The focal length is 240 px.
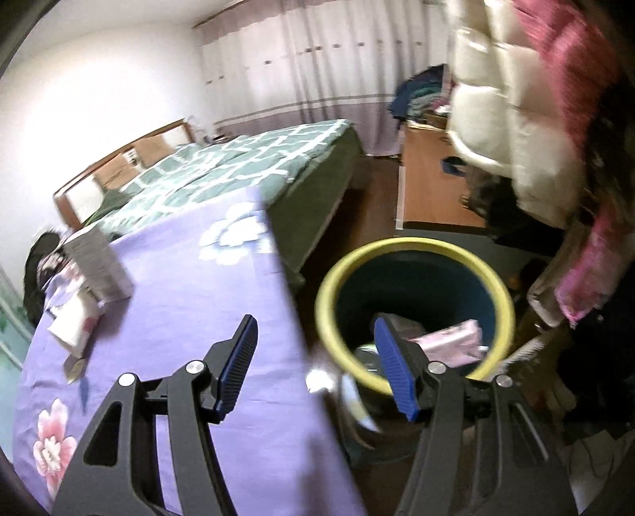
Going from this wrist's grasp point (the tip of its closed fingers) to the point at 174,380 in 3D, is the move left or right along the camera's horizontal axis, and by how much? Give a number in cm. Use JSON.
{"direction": "left", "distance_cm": 4.8}

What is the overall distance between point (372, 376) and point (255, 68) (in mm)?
3441

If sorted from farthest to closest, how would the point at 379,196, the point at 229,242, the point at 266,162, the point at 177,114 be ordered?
the point at 177,114 > the point at 379,196 > the point at 266,162 > the point at 229,242

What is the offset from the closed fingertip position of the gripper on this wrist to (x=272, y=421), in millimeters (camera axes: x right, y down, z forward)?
(-31, 76, 11)

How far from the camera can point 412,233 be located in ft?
1.966

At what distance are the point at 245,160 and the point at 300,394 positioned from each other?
1.431m

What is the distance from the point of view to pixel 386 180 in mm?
2221

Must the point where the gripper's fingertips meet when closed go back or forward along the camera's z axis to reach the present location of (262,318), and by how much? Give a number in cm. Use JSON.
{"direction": "forward", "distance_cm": 8.6}

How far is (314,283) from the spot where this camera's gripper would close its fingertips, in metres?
1.210

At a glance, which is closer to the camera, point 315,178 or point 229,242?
point 229,242

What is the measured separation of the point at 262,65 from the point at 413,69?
1.833 meters

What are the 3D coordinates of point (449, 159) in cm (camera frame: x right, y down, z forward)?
(54.6, -40.4, 82.0)

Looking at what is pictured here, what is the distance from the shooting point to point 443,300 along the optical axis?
34.0cm

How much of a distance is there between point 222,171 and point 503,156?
1.353 m

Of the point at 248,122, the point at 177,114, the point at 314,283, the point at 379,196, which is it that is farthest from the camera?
the point at 248,122

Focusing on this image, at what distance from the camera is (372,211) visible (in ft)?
5.976

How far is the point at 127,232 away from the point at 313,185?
40.04 inches

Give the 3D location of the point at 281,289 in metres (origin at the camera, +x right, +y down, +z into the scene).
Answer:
(-0.034, 0.031, 0.248)

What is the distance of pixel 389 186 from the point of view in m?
2.120

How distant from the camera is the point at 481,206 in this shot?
53.6 centimetres

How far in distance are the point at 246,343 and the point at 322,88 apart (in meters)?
3.063

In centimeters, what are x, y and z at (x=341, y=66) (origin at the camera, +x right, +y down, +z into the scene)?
(29.6, -219.5, 212.2)

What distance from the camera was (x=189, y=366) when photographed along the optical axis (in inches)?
2.84

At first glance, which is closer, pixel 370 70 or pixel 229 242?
pixel 229 242

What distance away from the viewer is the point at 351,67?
2.099 meters

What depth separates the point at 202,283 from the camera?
0.269 metres

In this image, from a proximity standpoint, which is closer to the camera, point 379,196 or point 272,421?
point 272,421
